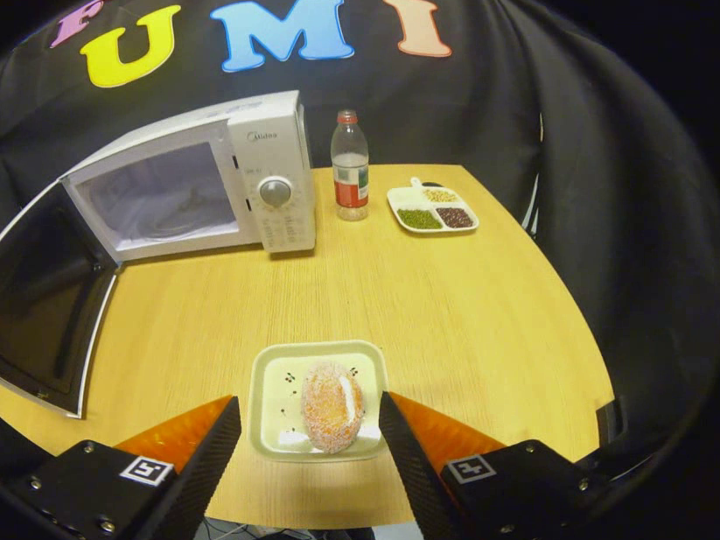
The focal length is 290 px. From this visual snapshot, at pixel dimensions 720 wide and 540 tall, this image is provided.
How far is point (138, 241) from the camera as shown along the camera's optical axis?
15.43 inches

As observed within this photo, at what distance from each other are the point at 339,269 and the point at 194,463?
358 millimetres

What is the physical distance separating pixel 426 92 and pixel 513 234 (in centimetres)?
48.0

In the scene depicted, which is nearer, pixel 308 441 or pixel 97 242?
pixel 308 441

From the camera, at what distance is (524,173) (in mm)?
699

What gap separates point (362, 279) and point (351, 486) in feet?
0.981

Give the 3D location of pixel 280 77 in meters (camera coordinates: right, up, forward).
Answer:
(-0.167, 0.560, 0.521)

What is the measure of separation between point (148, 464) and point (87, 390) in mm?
386

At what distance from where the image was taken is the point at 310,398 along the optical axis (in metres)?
0.240

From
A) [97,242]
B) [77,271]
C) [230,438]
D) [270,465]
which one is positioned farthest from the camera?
[97,242]

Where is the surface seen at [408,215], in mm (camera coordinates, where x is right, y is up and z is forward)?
(89, 110, 488)

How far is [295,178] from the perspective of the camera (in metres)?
0.331

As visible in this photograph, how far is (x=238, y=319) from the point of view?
0.339 metres

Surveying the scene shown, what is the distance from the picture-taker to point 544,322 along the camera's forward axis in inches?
13.01

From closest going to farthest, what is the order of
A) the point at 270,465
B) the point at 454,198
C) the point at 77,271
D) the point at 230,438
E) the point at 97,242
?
the point at 230,438
the point at 270,465
the point at 77,271
the point at 97,242
the point at 454,198

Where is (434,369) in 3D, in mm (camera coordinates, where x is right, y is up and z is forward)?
(89, -126, 291)

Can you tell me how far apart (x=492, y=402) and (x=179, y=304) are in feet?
1.479

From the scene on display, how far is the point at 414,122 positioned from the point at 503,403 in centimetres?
73.1

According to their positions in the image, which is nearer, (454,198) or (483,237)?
(483,237)

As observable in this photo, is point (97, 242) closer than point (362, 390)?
No

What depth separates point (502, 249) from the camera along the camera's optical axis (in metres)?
0.442

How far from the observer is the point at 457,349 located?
0.310 metres

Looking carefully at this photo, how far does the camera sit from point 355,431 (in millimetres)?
220
